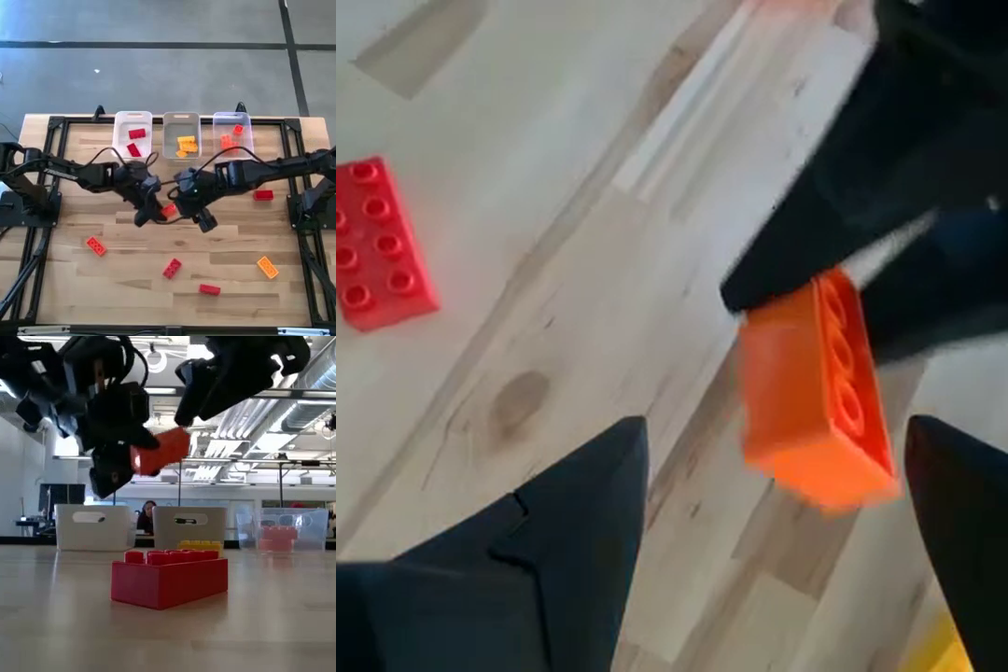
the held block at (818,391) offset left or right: right by 1.1 cm
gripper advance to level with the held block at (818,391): 3.2 cm
